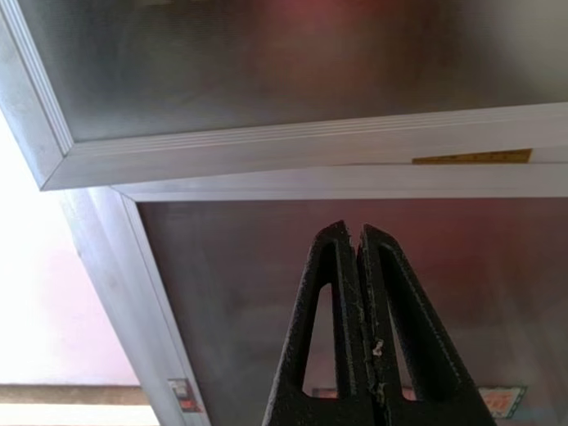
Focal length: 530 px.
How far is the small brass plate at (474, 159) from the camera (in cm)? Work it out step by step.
True size ≈ 8.8 cm
Edges: (417, 164), (531, 155)
Apparent size = √((531 - 417)² + (164 - 155)²) = 114 px
Depth = focal length × true size / apparent size = 530 × 8.8 / 114 = 40.9 cm
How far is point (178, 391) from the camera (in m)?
0.696
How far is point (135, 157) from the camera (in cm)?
42.4
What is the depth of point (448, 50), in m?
0.354
